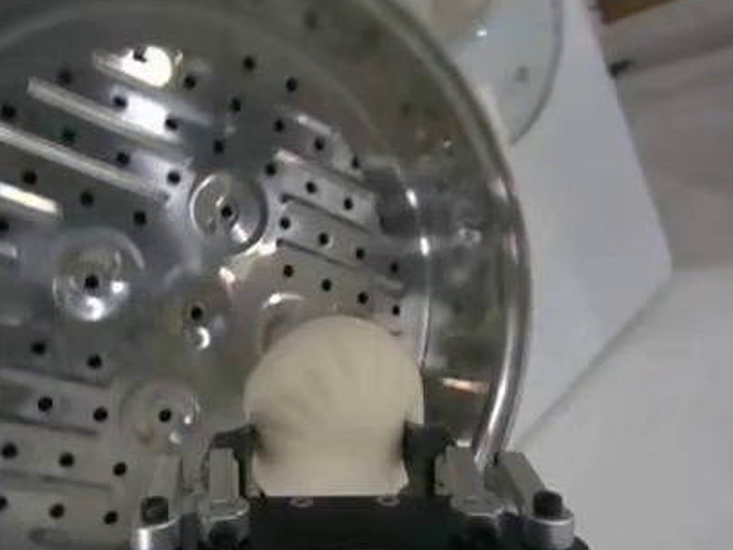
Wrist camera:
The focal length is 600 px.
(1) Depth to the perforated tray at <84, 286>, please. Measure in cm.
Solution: About 25.2 cm
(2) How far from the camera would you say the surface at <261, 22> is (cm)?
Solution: About 28.7 cm
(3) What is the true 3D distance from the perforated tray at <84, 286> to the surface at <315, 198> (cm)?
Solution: About 12.7 cm
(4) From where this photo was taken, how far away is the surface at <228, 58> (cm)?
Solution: About 28.9 cm
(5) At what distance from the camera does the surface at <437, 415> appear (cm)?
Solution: About 33.5 cm
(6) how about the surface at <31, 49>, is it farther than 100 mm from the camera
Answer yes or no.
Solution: Yes
